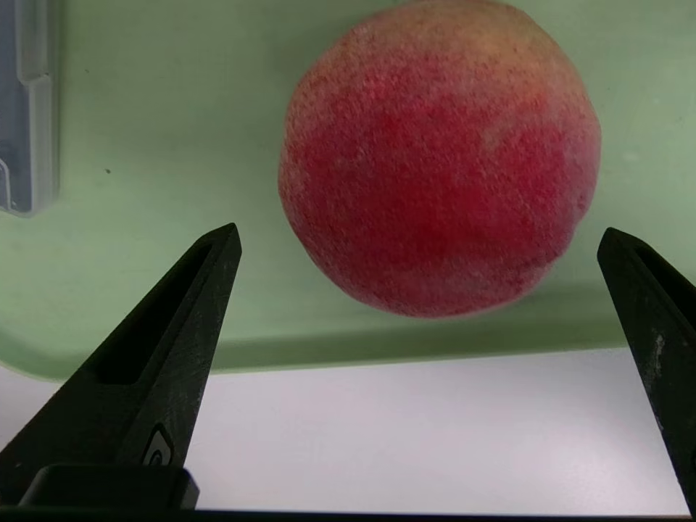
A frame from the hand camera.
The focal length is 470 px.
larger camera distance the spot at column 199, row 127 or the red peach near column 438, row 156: spot at column 199, row 127
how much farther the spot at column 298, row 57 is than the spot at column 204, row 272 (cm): 3.7
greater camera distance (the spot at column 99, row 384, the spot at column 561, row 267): spot at column 561, row 267
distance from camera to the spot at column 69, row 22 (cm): 14.1
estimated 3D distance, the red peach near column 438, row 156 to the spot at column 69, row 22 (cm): 12.6
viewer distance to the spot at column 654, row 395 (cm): 9.0
